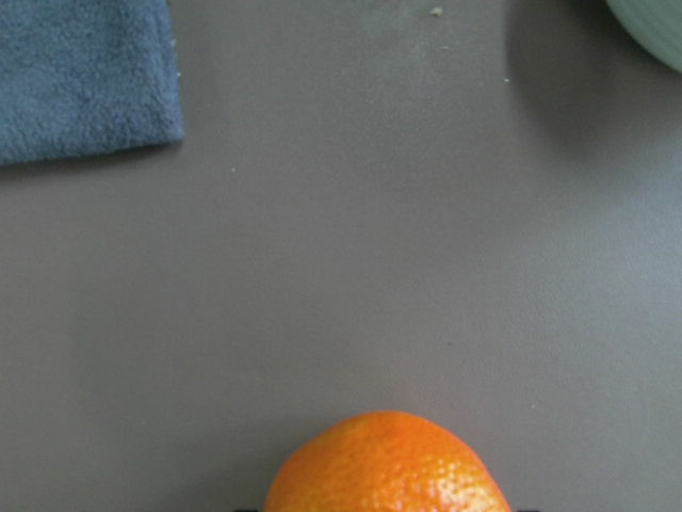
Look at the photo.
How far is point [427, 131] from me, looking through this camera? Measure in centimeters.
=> The depth of point [427, 131] is 17.9 centimeters.
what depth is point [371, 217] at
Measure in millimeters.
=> Point [371, 217] appears at a camera distance of 176 millimeters.
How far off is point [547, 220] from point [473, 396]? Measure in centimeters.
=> The actual distance between point [473, 396] and point [547, 220] is close to 6.8 centimeters.
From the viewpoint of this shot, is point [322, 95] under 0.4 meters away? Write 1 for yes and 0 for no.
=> 1
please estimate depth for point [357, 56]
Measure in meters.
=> The distance between the lens and point [357, 56] is 0.180 meters.
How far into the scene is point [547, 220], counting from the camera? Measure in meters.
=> Point [547, 220] sits 0.178 meters from the camera.
